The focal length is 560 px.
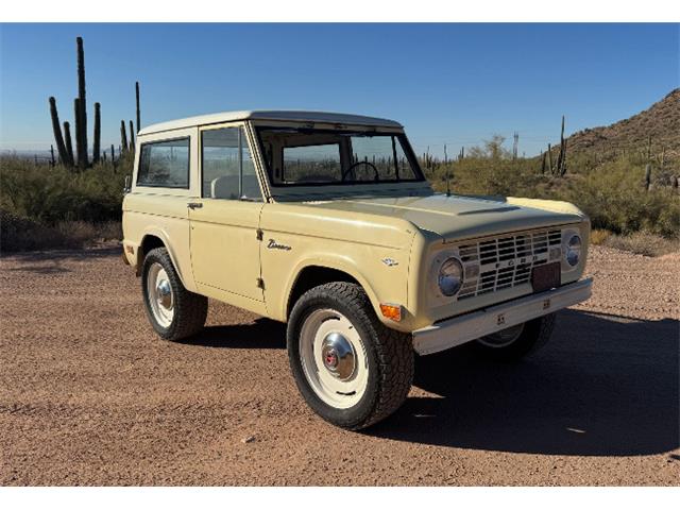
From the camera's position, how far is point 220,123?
4.45 m

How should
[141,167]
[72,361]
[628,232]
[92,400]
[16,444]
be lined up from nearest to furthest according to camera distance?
[16,444] < [92,400] < [72,361] < [141,167] < [628,232]

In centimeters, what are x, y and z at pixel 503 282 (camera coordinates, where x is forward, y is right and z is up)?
(350, 102, -17)

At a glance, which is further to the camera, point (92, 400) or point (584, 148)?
point (584, 148)

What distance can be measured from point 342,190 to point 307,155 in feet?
1.43

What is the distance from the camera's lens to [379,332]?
3.19 meters

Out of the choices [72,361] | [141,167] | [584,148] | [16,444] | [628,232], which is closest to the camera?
[16,444]

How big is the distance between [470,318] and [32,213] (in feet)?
38.7

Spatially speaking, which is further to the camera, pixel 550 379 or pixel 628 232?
pixel 628 232

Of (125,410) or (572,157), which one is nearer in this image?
(125,410)

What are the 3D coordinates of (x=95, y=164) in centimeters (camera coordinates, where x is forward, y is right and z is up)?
(1789, -785, 291)

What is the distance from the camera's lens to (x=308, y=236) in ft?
11.6

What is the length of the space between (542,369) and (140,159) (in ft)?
14.0

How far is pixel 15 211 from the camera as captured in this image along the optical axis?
12.0 metres

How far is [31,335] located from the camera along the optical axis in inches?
209

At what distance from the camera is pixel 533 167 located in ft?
72.9

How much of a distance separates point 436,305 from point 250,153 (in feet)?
6.32

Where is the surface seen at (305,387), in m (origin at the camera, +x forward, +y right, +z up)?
(3.71, -0.23, -0.88)

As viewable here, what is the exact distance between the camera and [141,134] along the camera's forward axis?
220 inches

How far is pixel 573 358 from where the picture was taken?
15.4 feet

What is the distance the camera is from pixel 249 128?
4191 millimetres

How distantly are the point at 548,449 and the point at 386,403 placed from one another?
98cm

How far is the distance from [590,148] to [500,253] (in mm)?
51558
